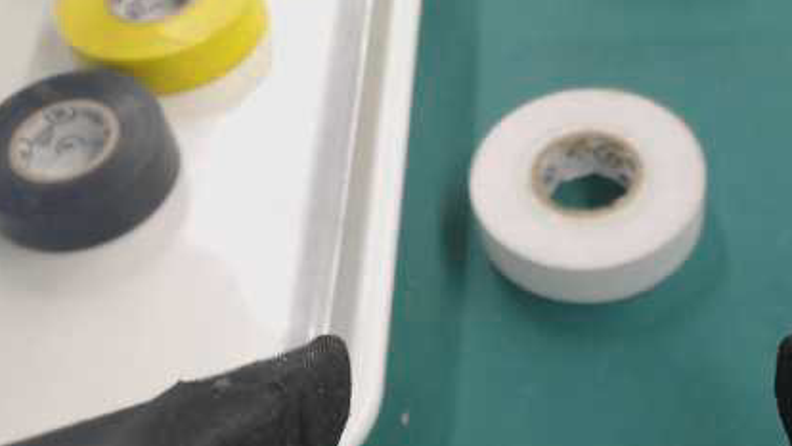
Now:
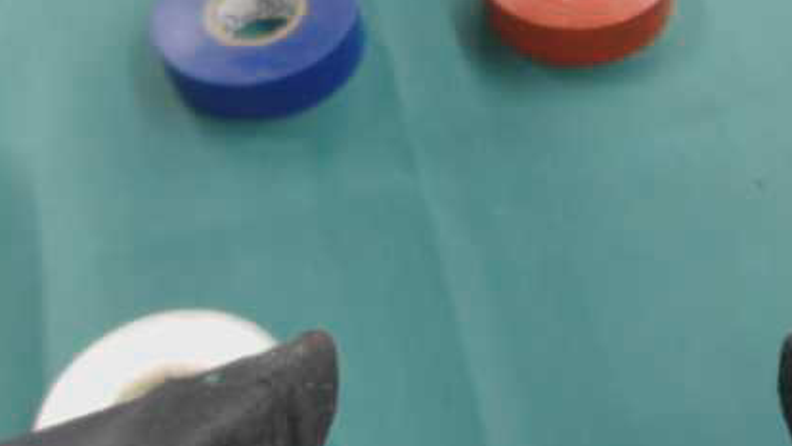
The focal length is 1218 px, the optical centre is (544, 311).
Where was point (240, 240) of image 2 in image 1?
[651, 47]
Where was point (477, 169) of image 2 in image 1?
out of view
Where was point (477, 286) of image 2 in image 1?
out of view
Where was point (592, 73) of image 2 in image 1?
out of view
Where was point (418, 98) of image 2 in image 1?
out of view
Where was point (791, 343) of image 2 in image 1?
on the gripper
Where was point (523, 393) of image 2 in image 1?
out of view
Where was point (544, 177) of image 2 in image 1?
out of view
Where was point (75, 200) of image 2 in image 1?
out of view
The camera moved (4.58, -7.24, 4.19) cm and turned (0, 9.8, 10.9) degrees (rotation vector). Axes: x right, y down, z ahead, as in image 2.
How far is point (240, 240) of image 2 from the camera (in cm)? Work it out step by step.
Match in image 1: (651, 47)
Lens distortion: small
Corrected for the turn = (651, 47) rotated by (0, -9.8, -10.9) degrees = (391, 50)
Disparity in y = 50 - 240 = -190 px
Pixels from centre = 50 - 311 = -261 px
Depth = (focal length * move down - pixels from centre * move ahead) / disparity = (1218 * (-7.24) - (-261) * 4.19) / (-190) = (-8818.32 - (-1093.59)) / (-190) = -7724.73 / (-190) = 40.7 cm
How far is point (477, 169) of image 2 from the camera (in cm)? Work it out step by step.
Match in image 1: out of view, so can't triangulate
Depth ~ 42.2 cm
